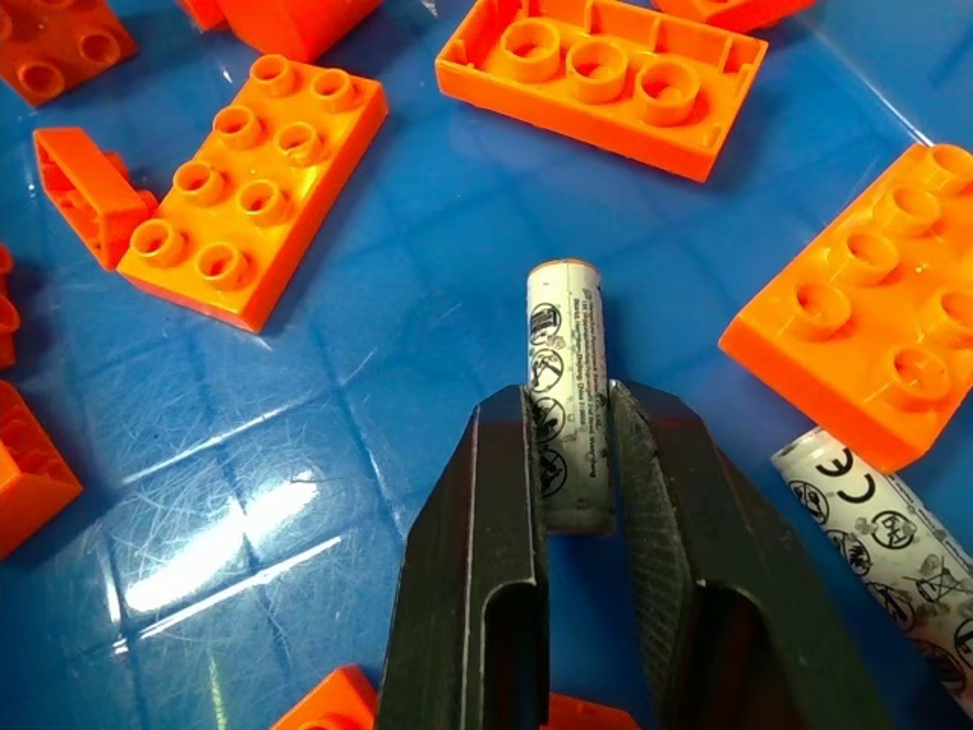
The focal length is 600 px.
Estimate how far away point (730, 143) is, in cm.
12.9
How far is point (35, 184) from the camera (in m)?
0.138
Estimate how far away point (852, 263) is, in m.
0.097
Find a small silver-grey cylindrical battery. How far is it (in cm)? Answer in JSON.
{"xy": [566, 326], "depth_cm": 10.2}
